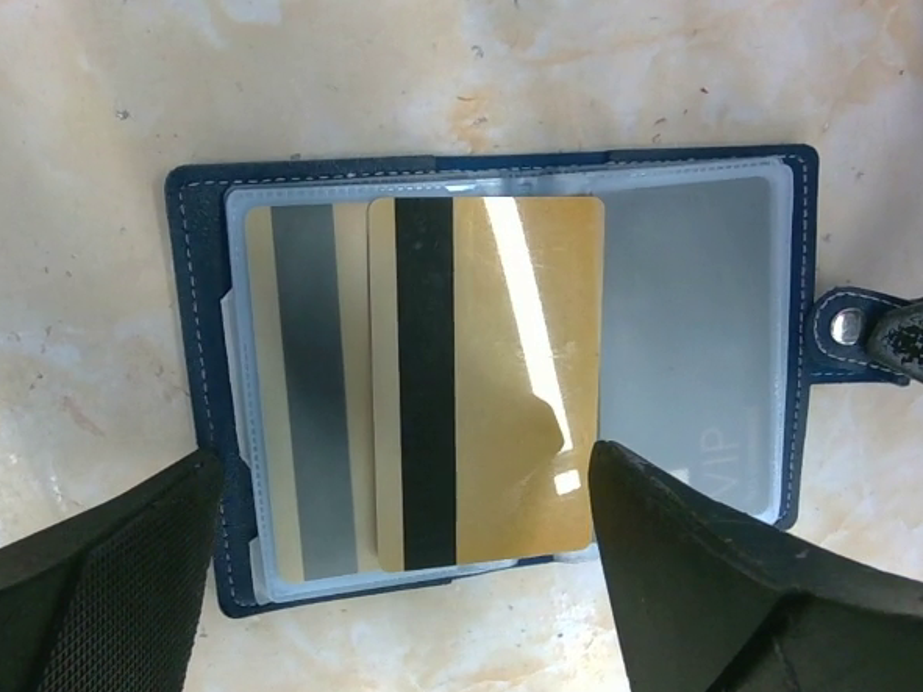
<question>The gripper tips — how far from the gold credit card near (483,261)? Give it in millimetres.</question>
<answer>47 mm, roughly.</answer>
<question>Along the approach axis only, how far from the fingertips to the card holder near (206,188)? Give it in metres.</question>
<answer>0.041 m forward.</answer>
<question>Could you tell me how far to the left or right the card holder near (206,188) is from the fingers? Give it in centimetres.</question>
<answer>Something like 4.3 cm left.</answer>
